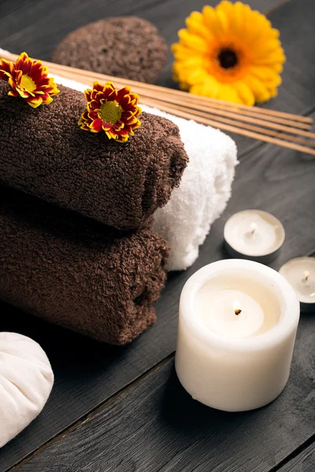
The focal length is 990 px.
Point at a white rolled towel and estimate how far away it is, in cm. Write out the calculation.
Position in the image: (192, 187)
Endpoints: (181, 118), (194, 261)
Span in the image = sqrt((194 - 181)**2 + (261 - 118)**2) = 144 px
Physical span ~ 10.3 cm
Distance = focal length * physical span / span in the image = 990 * 10.3 / 144 = 70.8 cm
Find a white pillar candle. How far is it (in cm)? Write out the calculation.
Position in the image: (236, 334)
Endpoints: (227, 410), (244, 260)
Span in the image = sqrt((244 - 227)**2 + (410 - 260)**2) = 151 px
Physical span ~ 9.7 cm
Distance = focal length * physical span / span in the image = 990 * 9.7 / 151 = 63.6 cm
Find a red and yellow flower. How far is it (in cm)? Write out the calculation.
Position in the image: (111, 112)
Endpoints: (85, 97), (138, 127)
Span in the image = sqrt((138 - 85)**2 + (127 - 97)**2) = 61 px
Physical span ~ 3.9 cm
Distance = focal length * physical span / span in the image = 990 * 3.9 / 61 = 63.3 cm
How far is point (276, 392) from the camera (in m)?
0.657
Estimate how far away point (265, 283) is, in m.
0.639
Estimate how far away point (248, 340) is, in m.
0.614
